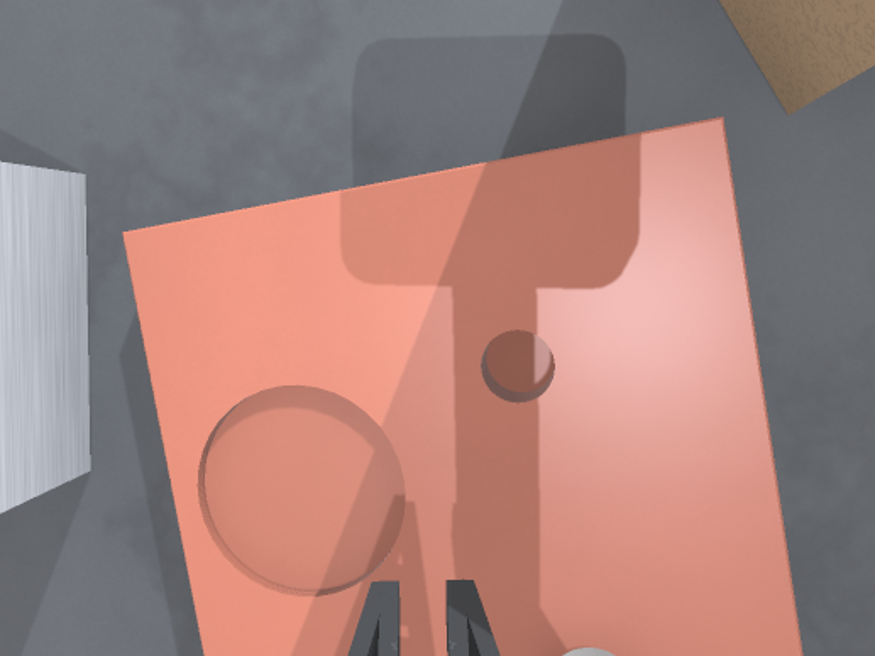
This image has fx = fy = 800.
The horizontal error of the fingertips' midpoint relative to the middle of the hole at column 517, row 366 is 0.035 m.
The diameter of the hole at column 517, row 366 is 0.014 m.
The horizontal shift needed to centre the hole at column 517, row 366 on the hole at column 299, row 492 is 0.052 m.
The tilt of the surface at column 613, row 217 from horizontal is 0 deg.
